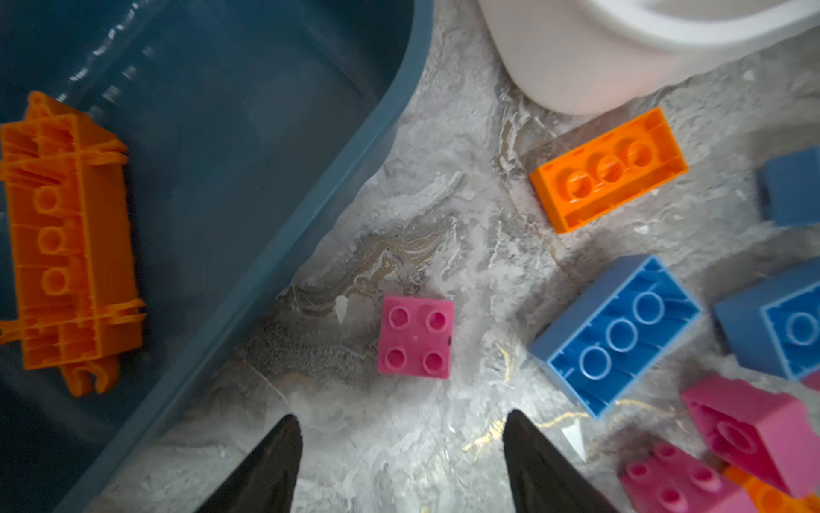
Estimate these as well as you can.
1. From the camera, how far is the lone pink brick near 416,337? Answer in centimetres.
around 12.5 centimetres
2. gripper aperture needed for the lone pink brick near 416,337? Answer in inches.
around 1.2 inches
